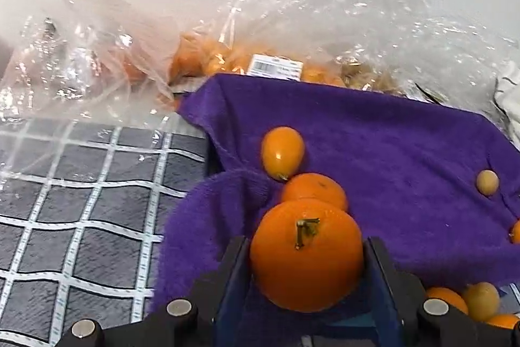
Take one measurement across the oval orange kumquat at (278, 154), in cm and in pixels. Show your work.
Real size ≈ 3.1 cm
Edges: (260, 154), (304, 154)
Size in the image = 304 - 260 = 44 px
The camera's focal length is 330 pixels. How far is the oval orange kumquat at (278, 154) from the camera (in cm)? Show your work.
Depth = focal length * real size / size in the image = 330 * 3.1 / 44 = 23.2 cm
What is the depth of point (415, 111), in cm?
34.8
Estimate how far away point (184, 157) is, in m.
0.233
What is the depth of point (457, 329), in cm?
6.6
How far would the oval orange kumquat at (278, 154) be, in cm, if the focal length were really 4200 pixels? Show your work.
Depth = focal length * real size / size in the image = 4200 * 3.1 / 44 = 295.9 cm
